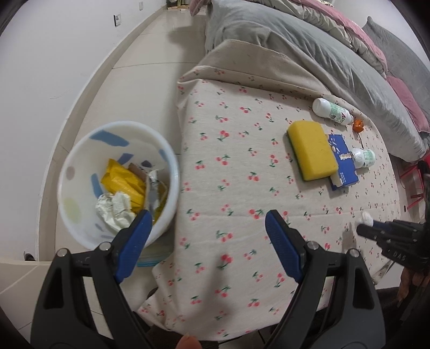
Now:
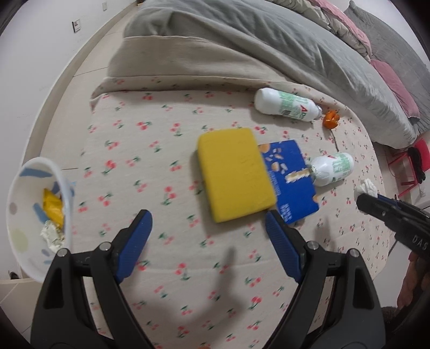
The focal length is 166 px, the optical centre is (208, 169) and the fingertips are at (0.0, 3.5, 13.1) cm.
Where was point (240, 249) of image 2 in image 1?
[317, 203]
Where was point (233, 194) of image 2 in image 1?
[318, 160]
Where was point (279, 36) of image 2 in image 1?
[329, 62]
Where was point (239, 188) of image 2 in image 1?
[320, 157]
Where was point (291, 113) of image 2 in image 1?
[336, 118]
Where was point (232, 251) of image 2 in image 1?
[313, 204]
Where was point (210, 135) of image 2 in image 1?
[299, 122]
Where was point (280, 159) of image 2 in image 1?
[335, 145]
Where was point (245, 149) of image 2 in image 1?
[319, 135]
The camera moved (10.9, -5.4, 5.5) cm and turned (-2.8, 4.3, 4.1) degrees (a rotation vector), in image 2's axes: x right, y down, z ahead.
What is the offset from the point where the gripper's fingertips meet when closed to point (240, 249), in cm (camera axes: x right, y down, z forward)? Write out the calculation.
In image 1: (317, 203)
Lens distortion: noticeable, but triangulation still works here
With the camera's turn undone = (317, 203) rotated by (2.8, -4.3, -4.1) degrees = (301, 186)
Parallax in y = 186 - 249 = -63 px
Pixels from centre = 186 - 169 = 17 px
Depth = (focal length * move down - pixels from centre * move ahead) / parallax = (166 * (-5.4) - 17 * 5.5) / (-63) = (-896.4 - 93.5) / (-63) = -989.9 / (-63) = 15.7 cm
Right of the camera ≈ 3.4 cm
Down from the camera ≈ 8.4 cm
Offset = (right, down, depth) - fingertips = (3.4, 8.4, 15.7) - (0.0, 3.5, 13.1) = (3.4, 4.9, 2.6) cm
Would closing now pinch that exact spot? no
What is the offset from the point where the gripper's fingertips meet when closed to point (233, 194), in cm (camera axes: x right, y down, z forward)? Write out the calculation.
In image 1: (318, 160)
Lens distortion: too large to triangulate
Depth ≈ 14.1 cm
Right of the camera = (x - centre x) * depth / focal length = (233 - 208) * 14.1 / 166 = 2.1 cm
Down from the camera = (y - centre y) * depth / focal length = (194 - 169) * 14.1 / 166 = 2.1 cm
Offset = (right, down, depth) - fingertips = (2.1, 2.1, 14.1) - (0.0, 3.5, 13.1) = (2.1, -1.4, 1.0) cm
Would closing now pinch that exact spot? maybe
